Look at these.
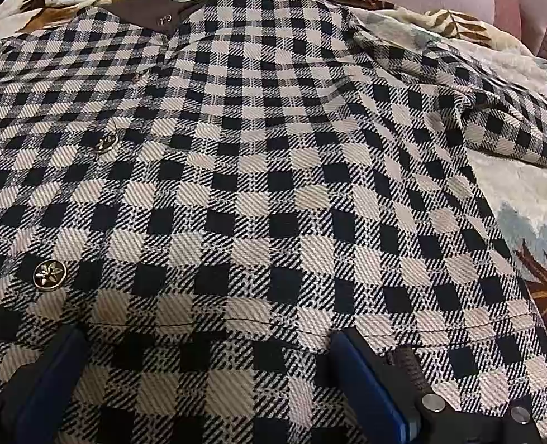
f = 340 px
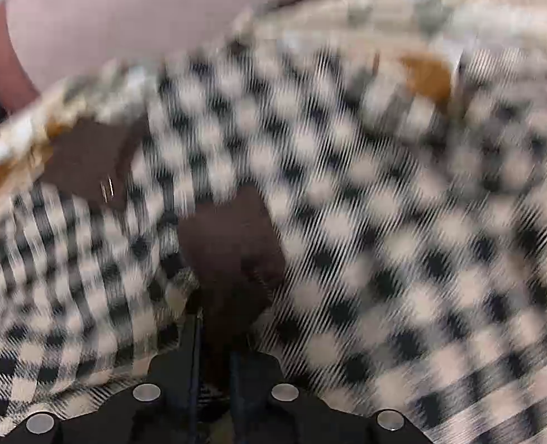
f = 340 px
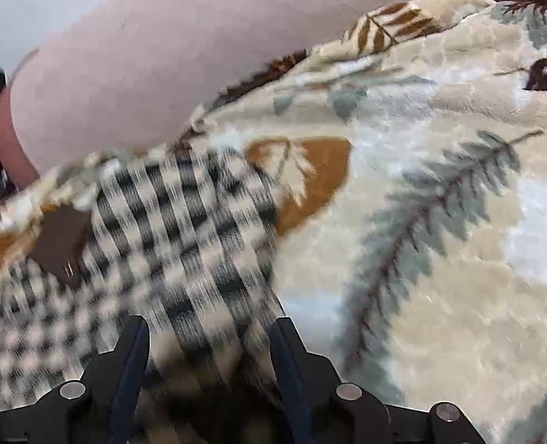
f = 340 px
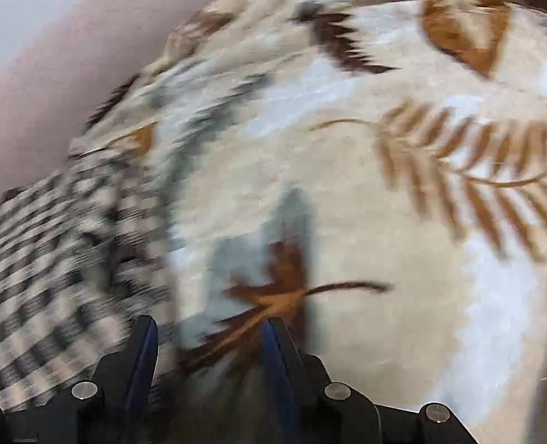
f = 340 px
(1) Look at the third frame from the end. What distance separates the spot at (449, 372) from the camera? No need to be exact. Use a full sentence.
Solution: The spot at (449, 372) has a depth from the camera of 11 cm.
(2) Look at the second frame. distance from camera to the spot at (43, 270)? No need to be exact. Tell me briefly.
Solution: The spot at (43, 270) sits 21 cm from the camera.
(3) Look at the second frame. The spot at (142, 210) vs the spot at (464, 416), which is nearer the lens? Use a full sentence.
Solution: Of the spot at (142, 210) and the spot at (464, 416), the lower depth value goes to the spot at (464, 416).
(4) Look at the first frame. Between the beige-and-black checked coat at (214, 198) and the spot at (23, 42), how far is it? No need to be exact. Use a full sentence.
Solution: Taking depth into account, the spot at (23, 42) and the beige-and-black checked coat at (214, 198) are 31 cm apart.
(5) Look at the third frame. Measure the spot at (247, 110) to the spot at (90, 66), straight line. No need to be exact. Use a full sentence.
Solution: The real-world distance between the spot at (247, 110) and the spot at (90, 66) is approximately 23 cm.
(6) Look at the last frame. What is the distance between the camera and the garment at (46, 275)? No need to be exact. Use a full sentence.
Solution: Judging by eye, the garment at (46, 275) is 17 cm from the camera.
